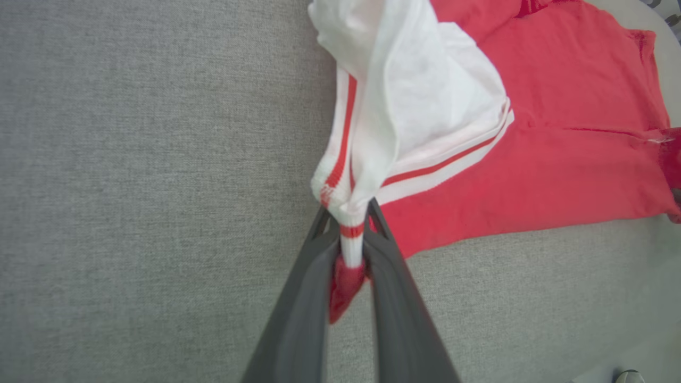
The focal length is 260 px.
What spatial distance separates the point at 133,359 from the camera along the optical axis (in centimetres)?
11.3

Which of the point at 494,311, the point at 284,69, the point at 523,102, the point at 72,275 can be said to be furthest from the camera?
the point at 523,102

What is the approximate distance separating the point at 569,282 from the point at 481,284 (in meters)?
0.091

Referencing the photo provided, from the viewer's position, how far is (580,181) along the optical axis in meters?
0.204

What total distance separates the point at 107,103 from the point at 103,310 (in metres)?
0.098

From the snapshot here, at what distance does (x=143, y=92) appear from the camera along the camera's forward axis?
12.8 cm

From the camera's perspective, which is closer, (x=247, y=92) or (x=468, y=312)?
(x=247, y=92)

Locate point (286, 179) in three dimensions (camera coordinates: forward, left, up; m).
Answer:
(0.142, 0.030, 0.002)

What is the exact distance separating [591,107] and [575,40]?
0.237 feet

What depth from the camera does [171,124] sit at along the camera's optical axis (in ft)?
0.424

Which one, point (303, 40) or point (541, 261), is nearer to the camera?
point (303, 40)

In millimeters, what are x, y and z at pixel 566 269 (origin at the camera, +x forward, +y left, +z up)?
(198, -178, -70)

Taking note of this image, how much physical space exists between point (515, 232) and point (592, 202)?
0.287 feet

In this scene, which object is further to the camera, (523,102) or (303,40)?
(523,102)

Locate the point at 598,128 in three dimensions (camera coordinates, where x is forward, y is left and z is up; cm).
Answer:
(22.0, -22.8, 4.7)

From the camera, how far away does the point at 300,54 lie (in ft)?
0.509

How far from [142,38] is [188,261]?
119mm

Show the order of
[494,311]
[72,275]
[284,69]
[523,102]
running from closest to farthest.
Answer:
[72,275] → [284,69] → [494,311] → [523,102]

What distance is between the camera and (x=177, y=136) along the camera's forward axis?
0.129 meters

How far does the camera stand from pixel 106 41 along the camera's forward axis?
0.127m

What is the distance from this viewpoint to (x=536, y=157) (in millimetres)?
188

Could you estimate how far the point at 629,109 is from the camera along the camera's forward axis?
0.784 ft

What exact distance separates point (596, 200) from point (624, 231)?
58mm
